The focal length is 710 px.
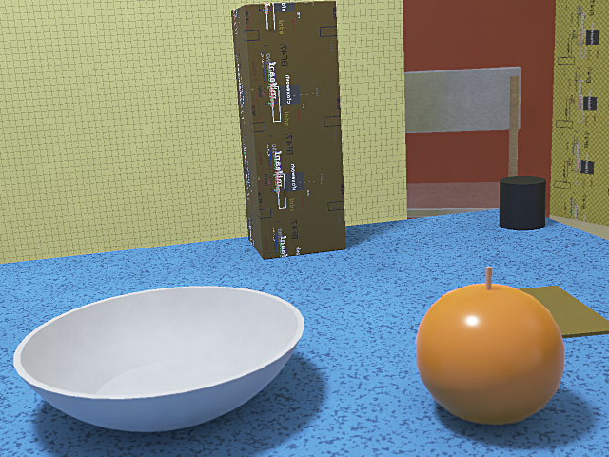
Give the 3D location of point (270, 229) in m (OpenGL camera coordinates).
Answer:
(-0.028, -0.001, -0.584)

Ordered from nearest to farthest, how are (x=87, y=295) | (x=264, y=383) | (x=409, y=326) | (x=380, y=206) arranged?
(x=264, y=383)
(x=409, y=326)
(x=87, y=295)
(x=380, y=206)

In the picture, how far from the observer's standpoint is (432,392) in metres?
0.311

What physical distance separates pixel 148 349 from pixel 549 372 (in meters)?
0.214

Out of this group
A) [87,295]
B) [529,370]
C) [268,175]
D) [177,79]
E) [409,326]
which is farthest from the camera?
[177,79]

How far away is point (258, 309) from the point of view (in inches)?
15.50

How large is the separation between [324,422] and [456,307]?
0.081 m

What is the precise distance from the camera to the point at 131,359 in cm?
38.8

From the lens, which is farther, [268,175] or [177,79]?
[177,79]

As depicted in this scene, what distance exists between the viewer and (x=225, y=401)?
302 mm

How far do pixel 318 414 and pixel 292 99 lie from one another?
300 millimetres

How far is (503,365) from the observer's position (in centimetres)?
28.8

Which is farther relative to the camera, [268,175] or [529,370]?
[268,175]

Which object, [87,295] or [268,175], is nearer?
[87,295]

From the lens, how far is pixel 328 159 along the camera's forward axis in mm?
583

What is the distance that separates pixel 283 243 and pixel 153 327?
0.203 metres

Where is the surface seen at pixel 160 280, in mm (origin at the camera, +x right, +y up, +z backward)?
(-112, -40, -550)

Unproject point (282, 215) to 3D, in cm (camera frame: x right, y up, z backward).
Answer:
(-1.8, 1.1, -58.4)

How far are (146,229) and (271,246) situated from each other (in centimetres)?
45.4

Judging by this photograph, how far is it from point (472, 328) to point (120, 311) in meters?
0.204

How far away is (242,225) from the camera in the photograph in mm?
1026

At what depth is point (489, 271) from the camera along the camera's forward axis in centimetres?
30.9

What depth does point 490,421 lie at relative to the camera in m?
0.302
